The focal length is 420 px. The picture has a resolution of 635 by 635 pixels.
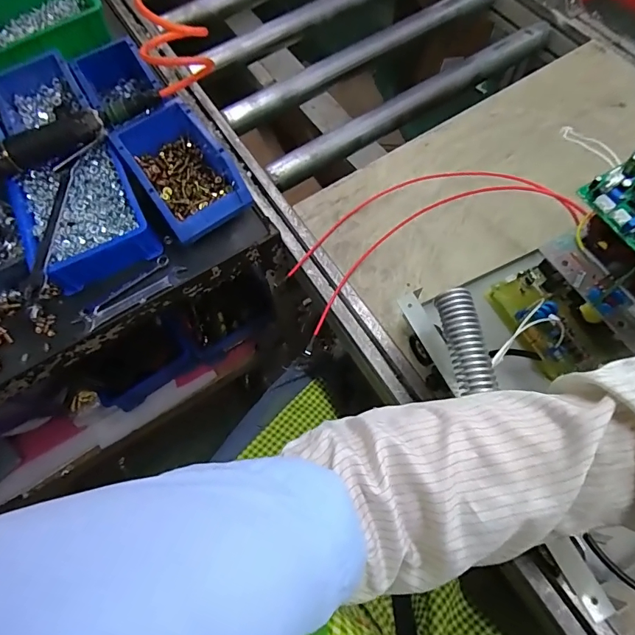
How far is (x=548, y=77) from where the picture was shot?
66.2 cm

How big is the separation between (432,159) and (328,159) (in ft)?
0.54

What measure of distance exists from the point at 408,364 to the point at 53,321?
45.5cm

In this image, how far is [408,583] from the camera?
24.0 cm

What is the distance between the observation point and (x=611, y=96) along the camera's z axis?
0.64 m

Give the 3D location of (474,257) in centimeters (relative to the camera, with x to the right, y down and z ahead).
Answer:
(21.0, -8.0, 55.6)

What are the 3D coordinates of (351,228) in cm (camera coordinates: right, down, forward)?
(4.8, -12.4, 58.2)

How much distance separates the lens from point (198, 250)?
55.6cm

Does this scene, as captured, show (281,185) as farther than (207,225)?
Yes

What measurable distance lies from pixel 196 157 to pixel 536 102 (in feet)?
1.74

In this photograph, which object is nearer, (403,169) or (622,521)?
(622,521)

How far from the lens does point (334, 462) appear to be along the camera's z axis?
0.23m

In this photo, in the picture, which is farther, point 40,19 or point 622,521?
point 40,19

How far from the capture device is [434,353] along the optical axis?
0.42m

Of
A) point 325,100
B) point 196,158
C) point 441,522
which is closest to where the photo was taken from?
point 441,522

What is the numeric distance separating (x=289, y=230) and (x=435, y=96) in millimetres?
374

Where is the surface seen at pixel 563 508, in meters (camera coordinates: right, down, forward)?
(0.129, 0.100, 0.217)

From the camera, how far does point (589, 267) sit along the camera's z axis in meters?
0.39

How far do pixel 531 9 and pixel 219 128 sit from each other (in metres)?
0.61

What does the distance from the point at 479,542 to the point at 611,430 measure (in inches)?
3.69

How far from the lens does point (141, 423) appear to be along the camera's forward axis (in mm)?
901

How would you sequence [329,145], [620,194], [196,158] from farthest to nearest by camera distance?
1. [329,145]
2. [196,158]
3. [620,194]

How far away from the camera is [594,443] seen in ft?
0.72
